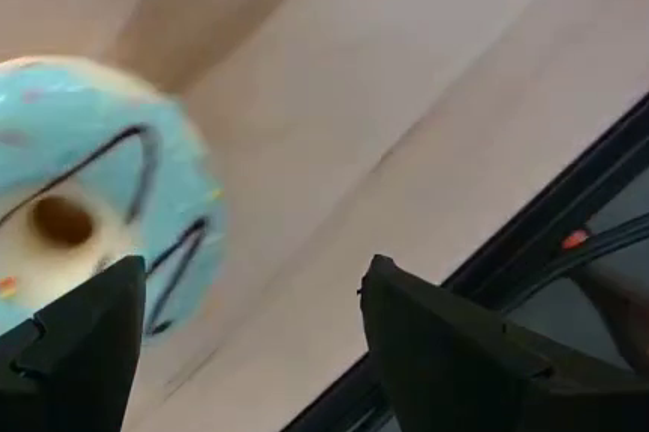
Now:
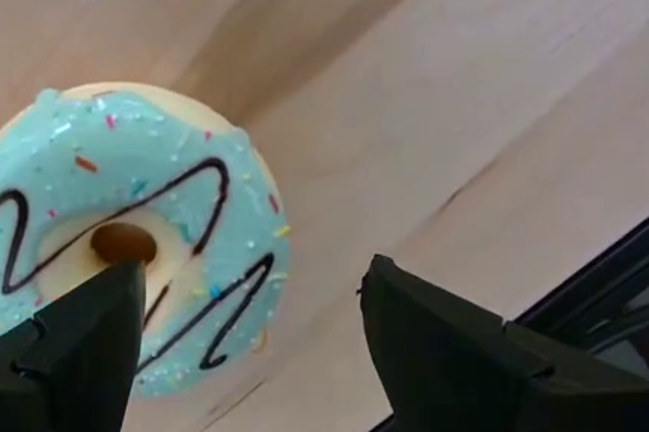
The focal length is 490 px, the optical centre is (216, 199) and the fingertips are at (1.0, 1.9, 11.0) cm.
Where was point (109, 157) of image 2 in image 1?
[33, 130]
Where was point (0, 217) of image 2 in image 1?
out of view
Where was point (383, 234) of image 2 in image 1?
[318, 194]
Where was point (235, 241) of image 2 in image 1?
[167, 207]
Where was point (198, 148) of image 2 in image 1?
[122, 117]
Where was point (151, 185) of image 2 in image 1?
[78, 156]
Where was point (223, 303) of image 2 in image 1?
[161, 269]
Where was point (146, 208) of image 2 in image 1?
[75, 179]
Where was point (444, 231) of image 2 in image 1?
[379, 189]
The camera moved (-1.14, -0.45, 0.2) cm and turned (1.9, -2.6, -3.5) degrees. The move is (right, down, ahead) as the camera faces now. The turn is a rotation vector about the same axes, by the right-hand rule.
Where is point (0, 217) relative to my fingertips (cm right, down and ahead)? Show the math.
Same point in image 1: out of view, so can't triangulate
Depth ≈ 10.2 cm
Right of the camera = (x − centre x) × depth / focal length = (0 − 216) × 10.2 / 490 = -4.5 cm
Down from the camera = (y − centre y) × depth / focal length = (217 − 199) × 10.2 / 490 = 0.4 cm
Offset = (right, down, depth) − fingertips = (-4.5, 0.4, 10.2) − (1.0, 1.9, 11.0) = (-5.5, -1.5, -0.8) cm
Between the fingers? no
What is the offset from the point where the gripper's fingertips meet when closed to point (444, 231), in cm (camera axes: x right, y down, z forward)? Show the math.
Same point in image 1: (379, 189)
Lens distortion: small
With the camera's turn undone = (379, 189) rotated by (-1.9, 2.6, 3.5) degrees = (404, 216)
Shift in x = 404 − 444 = -40 px
Pixels from centre = 404 − 216 = 188 px
Depth = (focal length × move right − pixels from centre × move ahead) / shift = (490 × (-1.14) − 188 × 0.2) / (-40) = (-558.6 − 37.6) / (-40) = -596.2 / (-40) = 14.9 cm
Right of the camera = (x − centre x) × depth / focal length = (444 − 216) × 14.9 / 490 = 6.9 cm
Down from the camera = (y − centre y) × depth / focal length = (231 − 199) × 14.9 / 490 = 1.0 cm
Offset = (right, down, depth) − fingertips = (6.9, 1.0, 14.9) − (1.0, 1.9, 11.0) = (5.9, -0.9, 3.9) cm
Between the fingers? no
